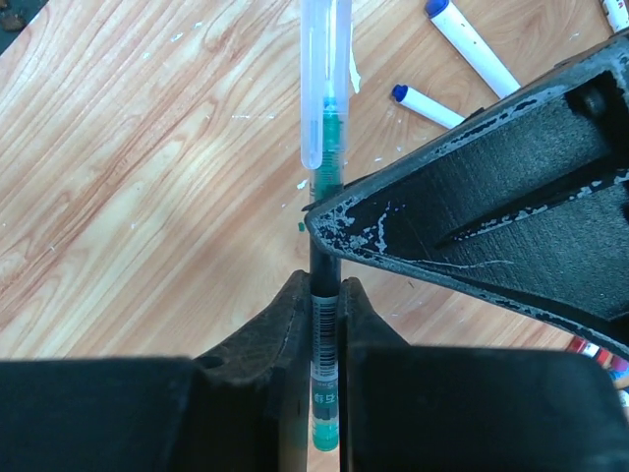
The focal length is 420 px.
The range from the camera to the surface at (615, 233) is 9.1 centimeters.
Depth-wise, of the surface at (28, 56) and the surface at (150, 216), the nearer is the surface at (28, 56).
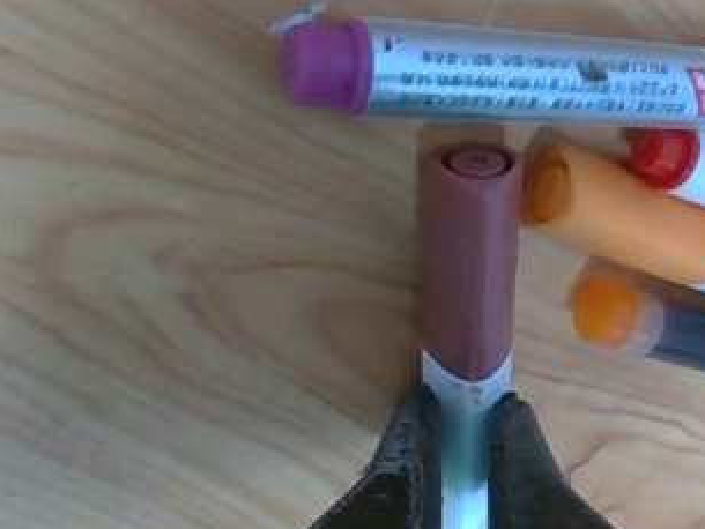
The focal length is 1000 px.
The range from the camera to the surface at (93, 285) is 12.5 centimeters.
Depth-wise, of the surface at (75, 21) and the surface at (24, 440), the nearer is the surface at (75, 21).
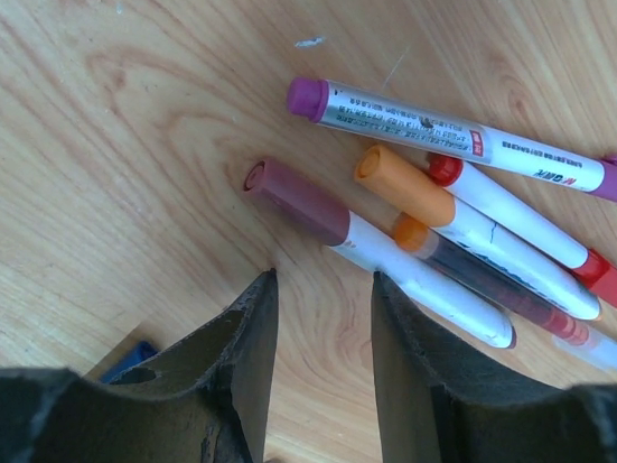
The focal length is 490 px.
The range from the camera to the surface at (408, 204) is 13.8 centimeters.
Depth-wise, of the surface at (300, 7) and the surface at (86, 348), the nearer is the surface at (300, 7).
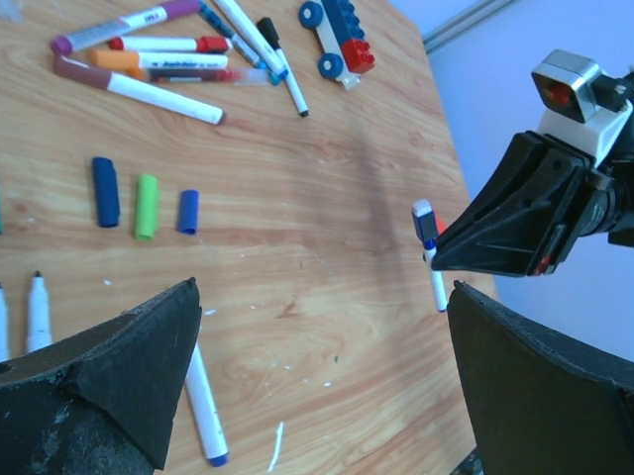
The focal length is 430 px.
The range from the camera to the surface at (587, 313) is 69.0 centimeters.
